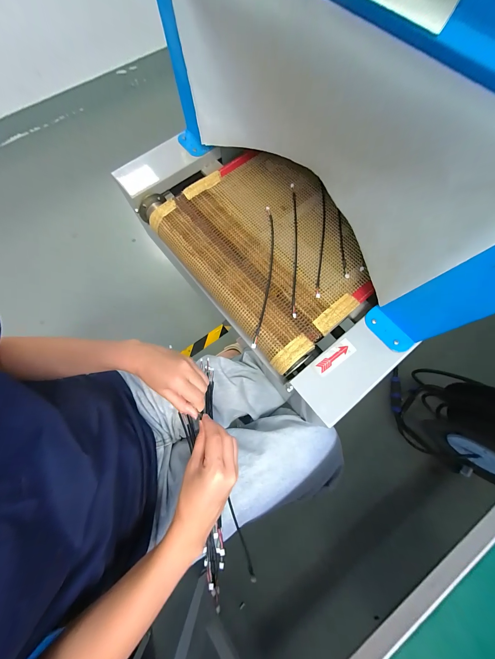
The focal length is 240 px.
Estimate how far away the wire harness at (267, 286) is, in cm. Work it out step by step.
Opposite edges: (270, 208), (255, 348)
Real size ≈ 24.7 cm
Size in the image = √((270 - 255)² + (348 - 208)²) = 141 px
Depth = focal length · real size / size in the image = 240 · 24.7 / 141 = 42.0 cm
